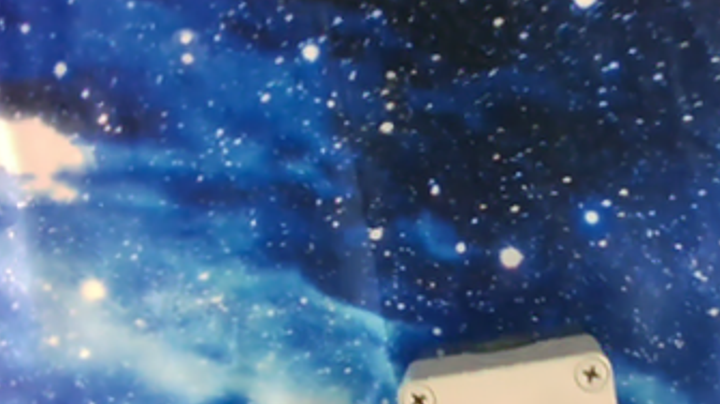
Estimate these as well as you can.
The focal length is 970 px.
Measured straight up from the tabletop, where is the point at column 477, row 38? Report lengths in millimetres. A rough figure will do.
Its height is 0 millimetres.
